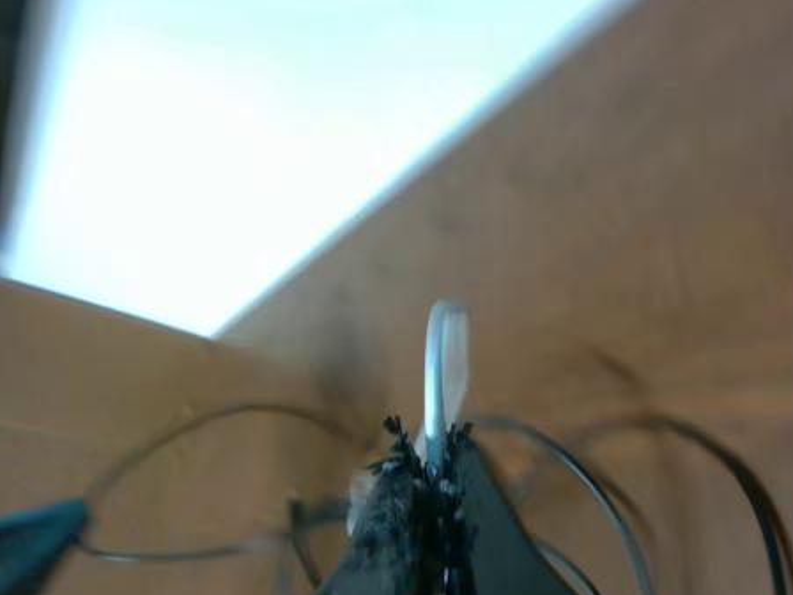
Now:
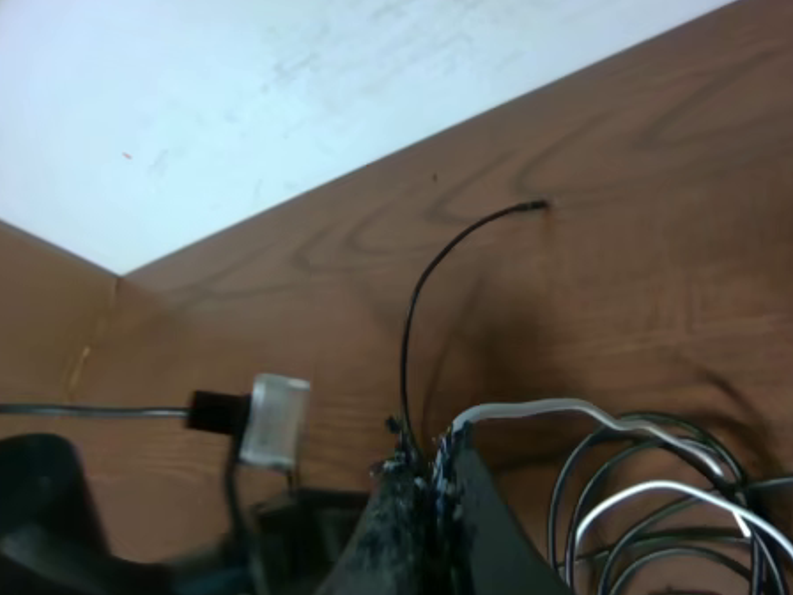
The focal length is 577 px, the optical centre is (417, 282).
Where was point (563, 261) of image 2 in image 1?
[561, 235]
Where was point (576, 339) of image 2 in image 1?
[579, 314]
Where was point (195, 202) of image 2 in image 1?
[248, 255]
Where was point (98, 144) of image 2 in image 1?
[152, 219]
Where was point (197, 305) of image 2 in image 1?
[265, 350]
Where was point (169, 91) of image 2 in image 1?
[191, 157]
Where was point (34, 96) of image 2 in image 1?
[90, 189]
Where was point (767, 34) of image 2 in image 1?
out of view
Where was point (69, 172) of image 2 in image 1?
[138, 250]
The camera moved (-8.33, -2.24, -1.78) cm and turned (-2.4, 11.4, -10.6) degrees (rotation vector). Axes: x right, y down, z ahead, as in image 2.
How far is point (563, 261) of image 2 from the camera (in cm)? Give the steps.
Match in image 1: (561, 235)
Lens distortion: small
With the camera's turn undone = (561, 235) rotated by (2.4, -11.4, 10.6) degrees = (452, 229)
Shift in x = 452 − 563 = -111 px
Pixels from centre = 452 − 417 = 35 px
Depth = (focal length × move right − pixels from centre × move ahead) / shift = (577 × (-8.33) − 35 × (-1.78)) / (-111) = (-4806.41 − (-62.3)) / (-111) = -4744.11 / (-111) = 42.7 cm
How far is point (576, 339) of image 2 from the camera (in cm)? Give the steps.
Match in image 1: (579, 314)
Lens distortion: small
With the camera's turn undone = (579, 314) rotated by (2.4, -11.4, 10.6) degrees = (455, 307)
Shift in x = 455 − 576 = -121 px
Pixels from centre = 455 − 417 = 38 px
Depth = (focal length × move right − pixels from centre × move ahead) / shift = (577 × (-8.33) − 38 × (-1.78)) / (-121) = (-4806.41 − (-67.64)) / (-121) = -4738.77 / (-121) = 39.2 cm
